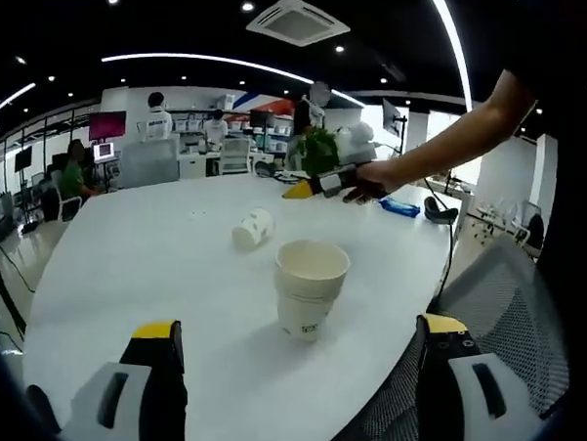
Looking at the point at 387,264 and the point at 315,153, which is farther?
the point at 315,153

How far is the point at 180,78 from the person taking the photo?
3.54 metres

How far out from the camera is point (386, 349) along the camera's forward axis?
0.672ft

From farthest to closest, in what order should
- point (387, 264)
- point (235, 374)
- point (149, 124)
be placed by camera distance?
point (149, 124) → point (387, 264) → point (235, 374)

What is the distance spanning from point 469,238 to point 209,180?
402.1 centimetres

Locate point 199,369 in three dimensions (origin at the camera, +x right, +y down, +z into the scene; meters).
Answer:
(-0.103, 0.161, 0.164)

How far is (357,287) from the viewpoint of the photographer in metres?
0.33

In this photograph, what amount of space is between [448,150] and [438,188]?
10.795 feet

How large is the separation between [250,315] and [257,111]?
431.7cm

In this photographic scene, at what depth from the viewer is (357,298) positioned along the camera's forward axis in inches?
11.85

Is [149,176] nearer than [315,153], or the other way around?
[315,153]

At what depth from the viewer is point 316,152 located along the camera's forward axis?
0.80 m

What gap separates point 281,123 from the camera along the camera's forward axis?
5.51 meters

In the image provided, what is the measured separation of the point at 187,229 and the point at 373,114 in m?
6.43

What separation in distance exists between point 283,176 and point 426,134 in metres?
5.35

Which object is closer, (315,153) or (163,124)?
(315,153)

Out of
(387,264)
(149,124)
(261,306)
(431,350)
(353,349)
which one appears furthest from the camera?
(149,124)

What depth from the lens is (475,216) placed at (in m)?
3.55

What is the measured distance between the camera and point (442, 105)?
3.78m

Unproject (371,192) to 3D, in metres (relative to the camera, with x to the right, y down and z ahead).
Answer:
(0.149, -0.054, 0.372)

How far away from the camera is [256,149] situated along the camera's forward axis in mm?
4027

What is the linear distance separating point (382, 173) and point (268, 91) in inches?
254.29

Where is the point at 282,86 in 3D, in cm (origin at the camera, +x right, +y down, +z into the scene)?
(-35.0, -410.8, 538.1)
